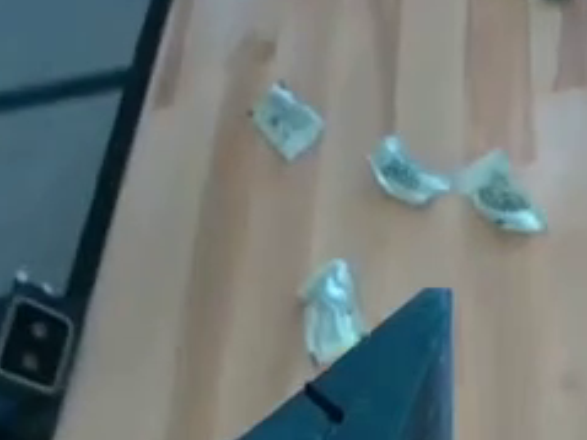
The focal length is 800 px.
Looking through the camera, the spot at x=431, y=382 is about 8.1 cm away.
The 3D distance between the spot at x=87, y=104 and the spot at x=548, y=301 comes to 177.6 cm.
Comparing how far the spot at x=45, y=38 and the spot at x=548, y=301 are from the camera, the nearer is the spot at x=548, y=301.
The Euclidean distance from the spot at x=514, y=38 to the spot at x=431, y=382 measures 44.0 cm.
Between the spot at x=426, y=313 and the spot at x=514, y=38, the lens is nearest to the spot at x=426, y=313.
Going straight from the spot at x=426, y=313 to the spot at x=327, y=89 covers 44.1 cm.
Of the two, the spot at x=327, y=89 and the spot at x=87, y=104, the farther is the spot at x=87, y=104.
